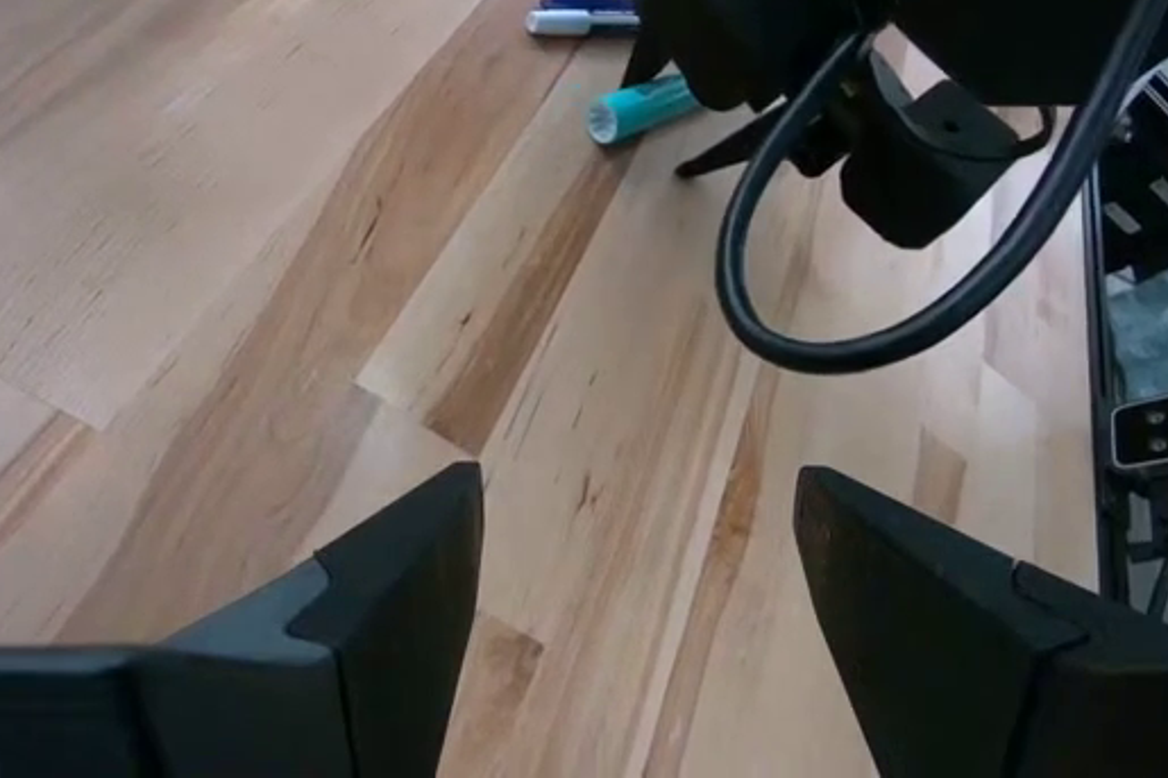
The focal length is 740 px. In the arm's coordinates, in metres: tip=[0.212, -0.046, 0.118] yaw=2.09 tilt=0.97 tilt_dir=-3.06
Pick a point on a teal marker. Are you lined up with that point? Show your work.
Teal marker: at (633, 110)
Going straight down, the gripper lands at: (392, 625)
Gap right in the picture: about 0.067 m
Gap up in the picture: about 0.207 m
Picture right, in the arm's axes = (cos(yaw), sin(yaw)) = (cos(2.09), sin(2.09)) = (-0.496, 0.868)
Picture up, in the arm's axes = (-sin(yaw), cos(yaw)) = (-0.868, -0.496)
Move = gap right * picture right + gap up * picture up = 0.067 * (-0.496, 0.868) + 0.207 * (-0.868, -0.496) = (-0.213, -0.045) m
Goal = tip + move = (0.212, -0.046) + (-0.213, -0.045) = (-0.001, -0.091) m
Distance to move = sqrt((-0.213)^2 + (-0.045)^2) = 0.218 m
Lined up (within 0.02 m)? 0.218 >= 0.02, so no
